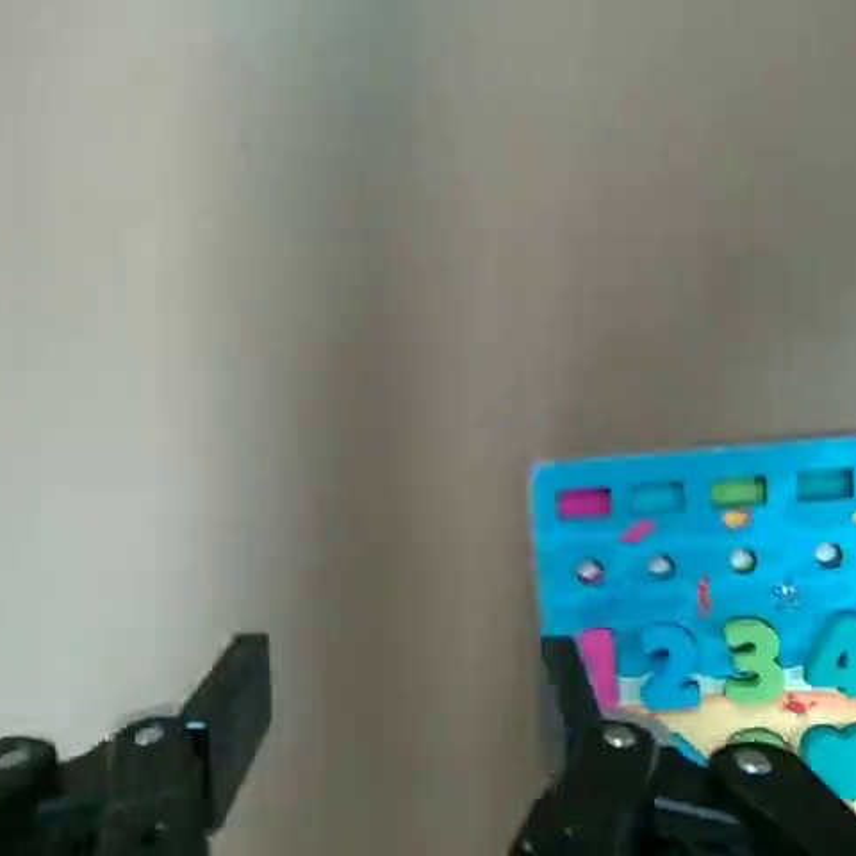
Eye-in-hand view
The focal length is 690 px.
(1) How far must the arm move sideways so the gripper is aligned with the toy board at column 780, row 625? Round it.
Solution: Right by 6 in.
